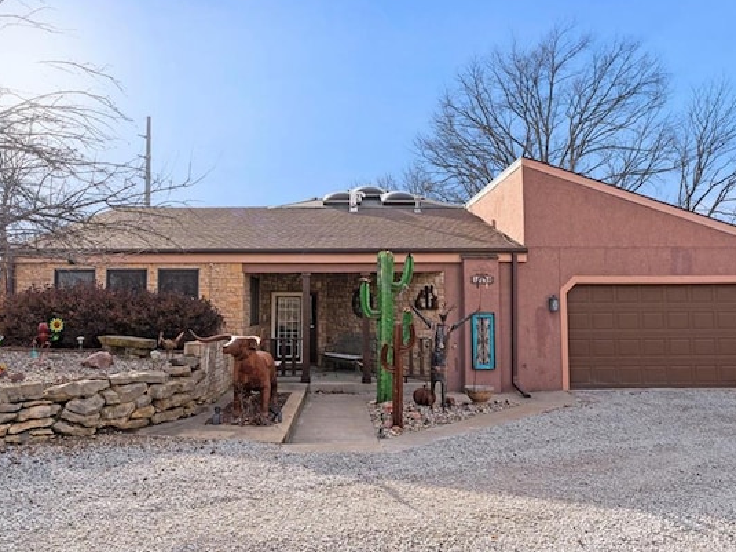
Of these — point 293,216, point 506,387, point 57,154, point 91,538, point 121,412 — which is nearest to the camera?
point 91,538

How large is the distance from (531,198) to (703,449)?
5.47 meters

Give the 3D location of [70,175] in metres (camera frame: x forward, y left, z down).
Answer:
(4.72, 2.67, -0.90)

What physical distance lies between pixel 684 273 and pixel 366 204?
8159 millimetres

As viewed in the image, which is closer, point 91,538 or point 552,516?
point 91,538

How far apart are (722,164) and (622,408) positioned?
1791cm

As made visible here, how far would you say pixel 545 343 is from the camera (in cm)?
978

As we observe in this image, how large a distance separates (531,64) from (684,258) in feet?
53.0

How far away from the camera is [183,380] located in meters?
6.47

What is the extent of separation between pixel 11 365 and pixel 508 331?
303 inches

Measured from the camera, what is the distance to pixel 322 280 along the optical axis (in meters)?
13.1

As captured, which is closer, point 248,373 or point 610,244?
point 248,373

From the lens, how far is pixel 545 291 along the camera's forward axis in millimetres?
9886

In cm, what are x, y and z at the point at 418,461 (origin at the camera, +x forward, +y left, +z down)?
(510, -48, 177)

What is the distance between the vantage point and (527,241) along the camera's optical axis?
999 cm

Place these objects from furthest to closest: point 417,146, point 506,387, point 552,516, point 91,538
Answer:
point 417,146, point 506,387, point 552,516, point 91,538

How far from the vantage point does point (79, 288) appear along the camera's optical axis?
781 cm

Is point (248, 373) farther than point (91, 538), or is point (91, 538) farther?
point (248, 373)

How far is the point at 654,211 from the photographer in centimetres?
1007

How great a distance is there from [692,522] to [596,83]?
2251 centimetres

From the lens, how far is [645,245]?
32.8ft

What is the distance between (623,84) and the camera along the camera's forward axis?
22.4 metres

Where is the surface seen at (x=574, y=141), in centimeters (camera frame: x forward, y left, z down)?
(2256, -855, -559)
